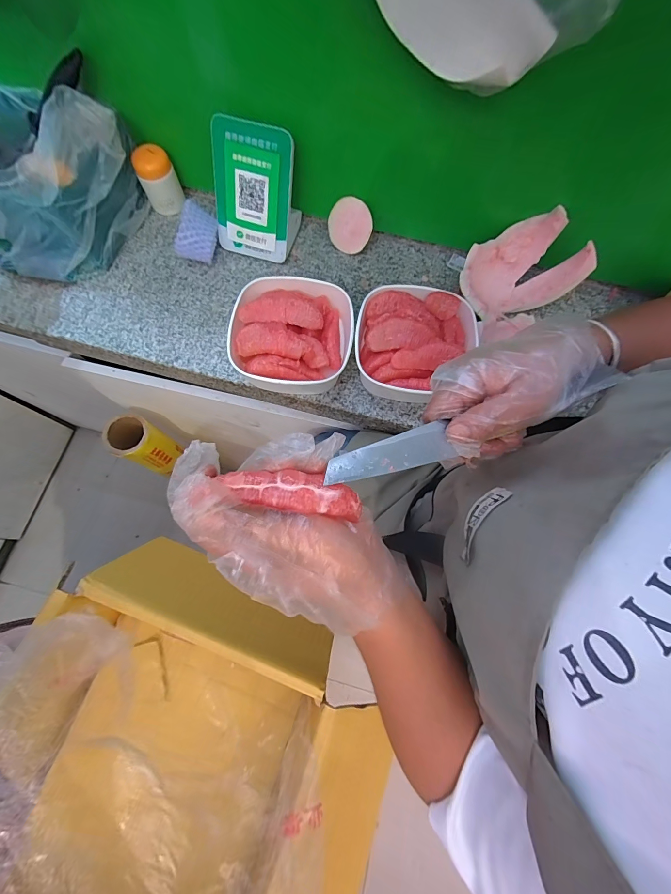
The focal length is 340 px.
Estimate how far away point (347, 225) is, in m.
0.535
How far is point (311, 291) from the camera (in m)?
0.445
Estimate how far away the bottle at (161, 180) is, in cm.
54.2
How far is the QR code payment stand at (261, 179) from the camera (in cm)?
49.9
